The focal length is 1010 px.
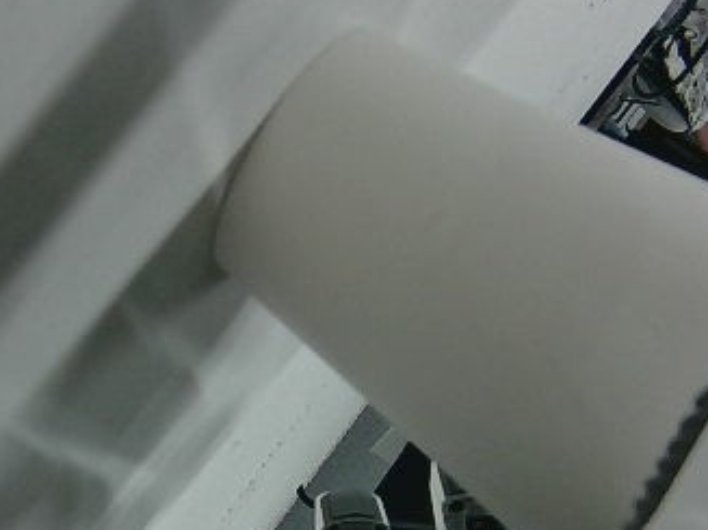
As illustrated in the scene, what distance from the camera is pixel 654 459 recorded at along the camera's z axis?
0.108 meters

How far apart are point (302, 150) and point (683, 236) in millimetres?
61

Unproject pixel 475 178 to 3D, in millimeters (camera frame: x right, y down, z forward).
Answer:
(16, -11, 138)

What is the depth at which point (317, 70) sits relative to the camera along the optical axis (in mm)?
166

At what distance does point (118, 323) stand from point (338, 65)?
0.055m

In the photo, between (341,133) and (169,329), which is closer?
(341,133)

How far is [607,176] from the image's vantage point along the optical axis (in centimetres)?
12.6

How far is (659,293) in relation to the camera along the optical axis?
0.114 metres

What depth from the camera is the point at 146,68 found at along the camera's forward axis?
123 millimetres

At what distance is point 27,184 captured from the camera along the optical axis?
0.114m

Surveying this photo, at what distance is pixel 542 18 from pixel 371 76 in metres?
0.169

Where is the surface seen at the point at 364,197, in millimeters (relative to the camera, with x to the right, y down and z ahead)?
(1, -10, 149)

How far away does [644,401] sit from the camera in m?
0.110

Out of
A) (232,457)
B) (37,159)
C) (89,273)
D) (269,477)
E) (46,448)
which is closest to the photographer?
(37,159)

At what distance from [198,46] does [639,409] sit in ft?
0.232

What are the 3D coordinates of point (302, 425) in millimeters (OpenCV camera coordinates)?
(-19, 60, 375)

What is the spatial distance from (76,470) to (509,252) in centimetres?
10.7

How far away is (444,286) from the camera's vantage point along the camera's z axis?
0.126m

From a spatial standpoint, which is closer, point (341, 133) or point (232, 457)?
point (341, 133)

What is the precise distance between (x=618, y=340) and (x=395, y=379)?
30mm

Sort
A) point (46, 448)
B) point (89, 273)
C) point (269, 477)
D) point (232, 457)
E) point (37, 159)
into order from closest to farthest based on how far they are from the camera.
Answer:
1. point (37, 159)
2. point (89, 273)
3. point (46, 448)
4. point (232, 457)
5. point (269, 477)

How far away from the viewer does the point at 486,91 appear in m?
0.152

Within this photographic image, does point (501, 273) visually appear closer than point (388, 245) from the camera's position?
Yes
